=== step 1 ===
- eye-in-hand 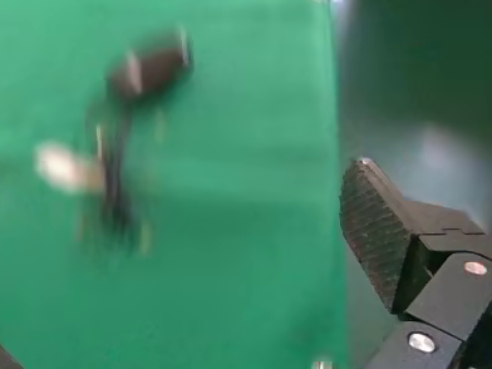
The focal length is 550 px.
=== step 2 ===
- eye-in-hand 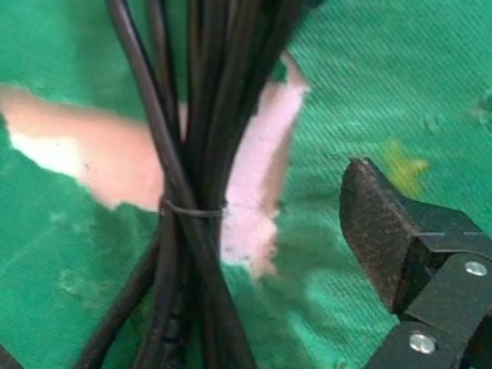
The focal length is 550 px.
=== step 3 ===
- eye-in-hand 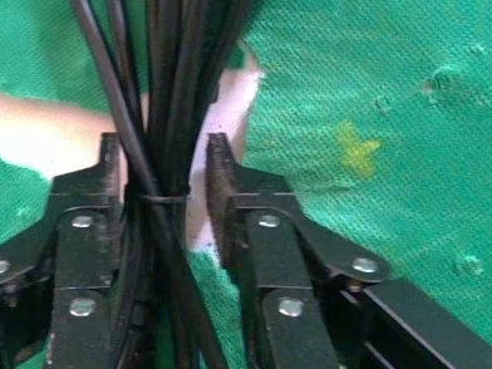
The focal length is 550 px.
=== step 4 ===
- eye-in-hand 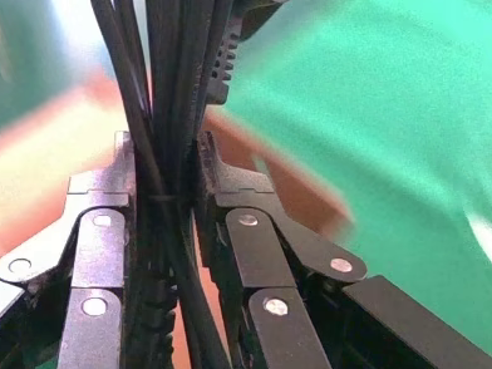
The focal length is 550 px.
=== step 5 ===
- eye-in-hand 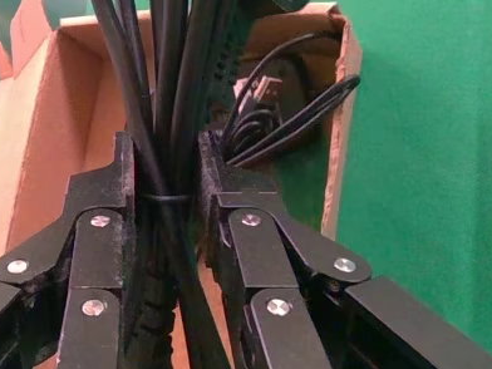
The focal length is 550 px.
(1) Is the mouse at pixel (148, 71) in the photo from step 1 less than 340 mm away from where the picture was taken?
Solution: no
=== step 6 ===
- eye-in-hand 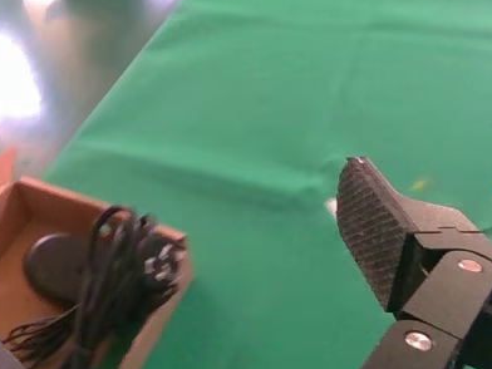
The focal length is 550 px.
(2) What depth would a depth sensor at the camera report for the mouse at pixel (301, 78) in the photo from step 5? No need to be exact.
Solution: I'd estimate 319 mm.
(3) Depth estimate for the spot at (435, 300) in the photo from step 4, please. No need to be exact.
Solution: Maybe 502 mm.
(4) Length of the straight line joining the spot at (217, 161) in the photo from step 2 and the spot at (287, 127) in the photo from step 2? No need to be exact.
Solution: Approximately 38 mm.
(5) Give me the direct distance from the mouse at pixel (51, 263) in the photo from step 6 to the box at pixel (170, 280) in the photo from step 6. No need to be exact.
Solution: About 127 mm apart.
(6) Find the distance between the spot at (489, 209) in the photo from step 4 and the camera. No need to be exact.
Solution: Estimated at 565 mm.
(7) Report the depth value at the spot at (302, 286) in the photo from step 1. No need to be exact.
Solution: The depth is 501 mm.
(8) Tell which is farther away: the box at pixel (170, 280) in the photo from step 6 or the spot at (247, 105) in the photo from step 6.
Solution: the spot at (247, 105) in the photo from step 6
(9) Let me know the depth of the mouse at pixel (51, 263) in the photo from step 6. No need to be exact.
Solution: I'd estimate 471 mm.
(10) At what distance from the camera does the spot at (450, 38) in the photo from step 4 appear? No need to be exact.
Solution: Around 708 mm.
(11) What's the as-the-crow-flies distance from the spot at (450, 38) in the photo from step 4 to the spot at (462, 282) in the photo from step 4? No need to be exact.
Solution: Around 328 mm.
